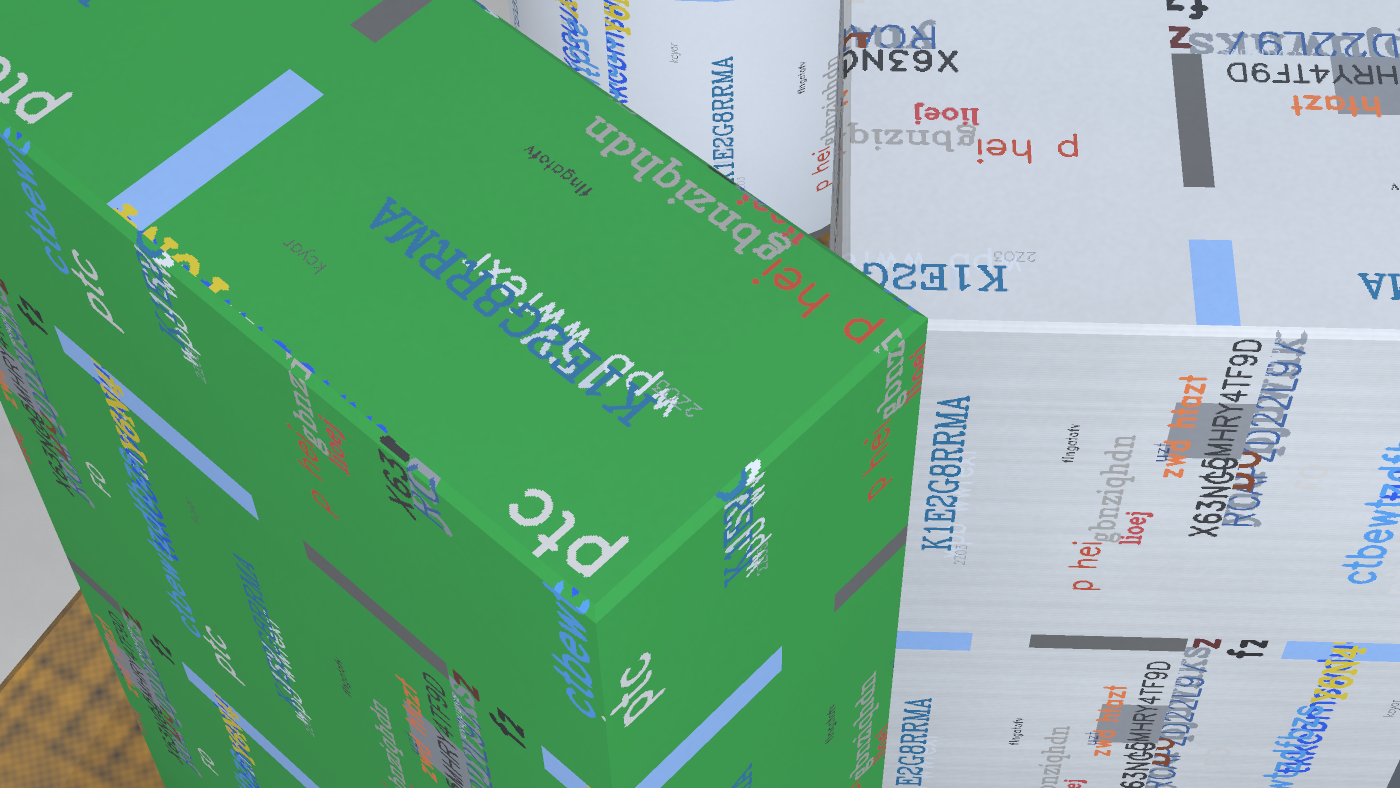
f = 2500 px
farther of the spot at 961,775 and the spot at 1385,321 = The spot at 961,775
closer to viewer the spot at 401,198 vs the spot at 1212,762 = The spot at 401,198
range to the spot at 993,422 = 25.9 cm
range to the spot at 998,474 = 26.7 cm
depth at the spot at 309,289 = 19.7 cm
